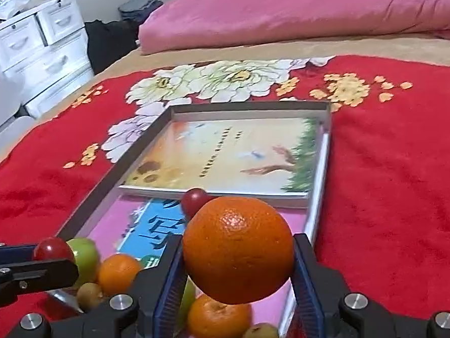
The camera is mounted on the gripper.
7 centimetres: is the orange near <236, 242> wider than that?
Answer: no
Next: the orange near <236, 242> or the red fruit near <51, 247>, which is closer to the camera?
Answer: the orange
